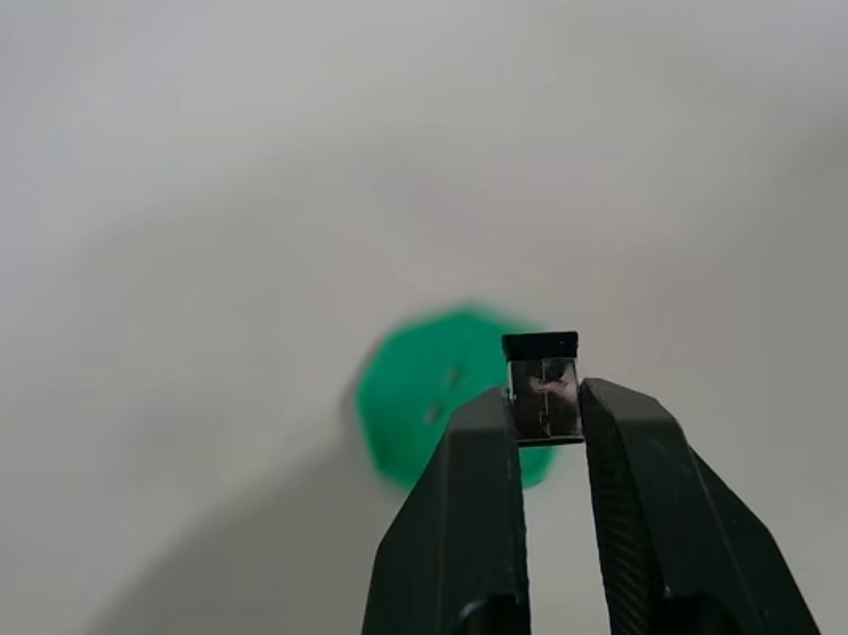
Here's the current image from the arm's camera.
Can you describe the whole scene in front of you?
Your two dark gripper fingers reach up from the bottom of the view and hold a small, shiny piece with a black end. Behind it, a green, many-sided object with two small spots lies out of focus on a plain pale surface. A soft shadow falls across the lower left.
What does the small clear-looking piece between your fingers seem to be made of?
It seems to be made of clear plastic or glass, with a black part at one end.
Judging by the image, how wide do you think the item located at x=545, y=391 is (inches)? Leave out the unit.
0.4
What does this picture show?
A dark two-fingered gripper holds a small, shiny piece with a black end above a pale surface, with a blurry green object behind it.
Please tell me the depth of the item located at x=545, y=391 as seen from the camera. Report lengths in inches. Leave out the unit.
4.0
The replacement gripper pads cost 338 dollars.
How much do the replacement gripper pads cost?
The replacement gripper pads cost 338 dollars.
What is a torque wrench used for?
A torque wrench is used to tighten a bolt or nut to a specific torque.
